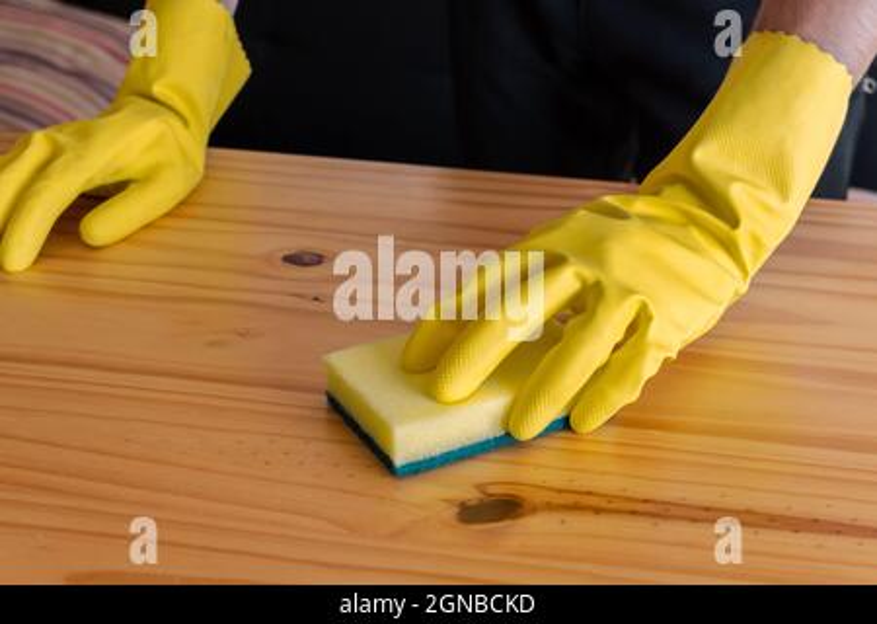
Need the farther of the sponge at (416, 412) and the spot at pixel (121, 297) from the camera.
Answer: The spot at pixel (121, 297).
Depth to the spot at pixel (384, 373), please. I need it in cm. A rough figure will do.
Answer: 82 cm.
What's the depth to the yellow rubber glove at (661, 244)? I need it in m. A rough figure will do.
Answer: 0.85 m.
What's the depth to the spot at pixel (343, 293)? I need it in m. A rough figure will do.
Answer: 0.94 m.
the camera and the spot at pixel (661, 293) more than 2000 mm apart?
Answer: No.
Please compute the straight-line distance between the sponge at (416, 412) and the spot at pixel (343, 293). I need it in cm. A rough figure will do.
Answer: 17 cm.
